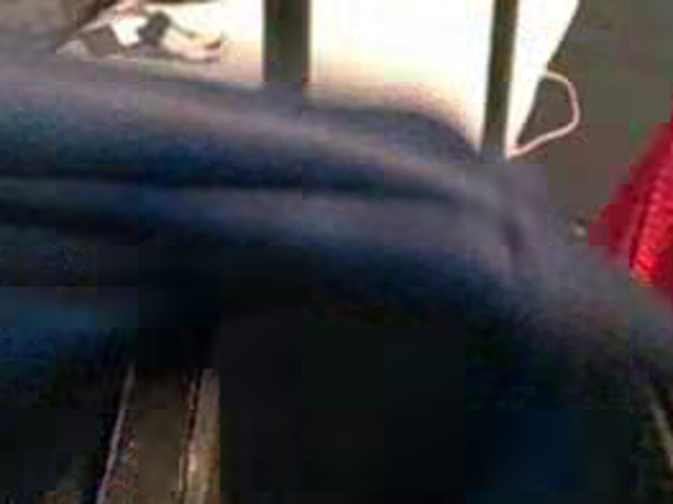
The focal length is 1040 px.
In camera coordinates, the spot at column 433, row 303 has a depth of 7.6 cm.
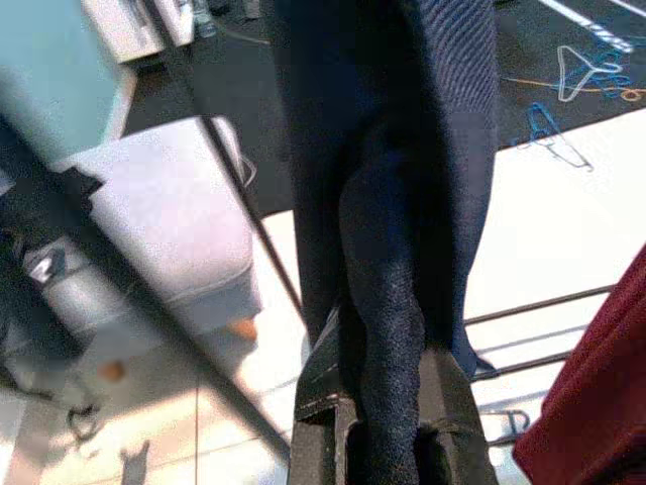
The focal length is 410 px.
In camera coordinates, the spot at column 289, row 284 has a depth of 67.6 cm.
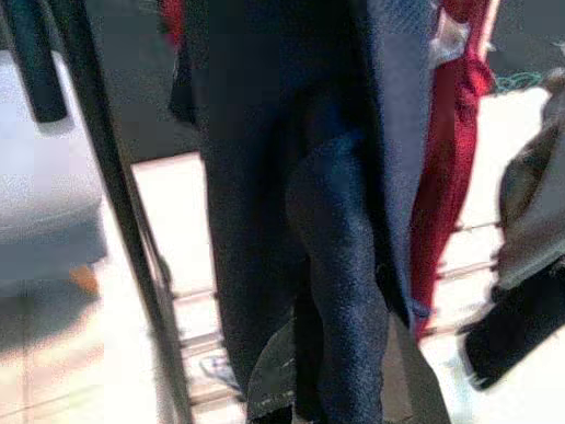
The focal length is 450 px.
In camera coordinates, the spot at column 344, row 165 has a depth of 6.6 cm.
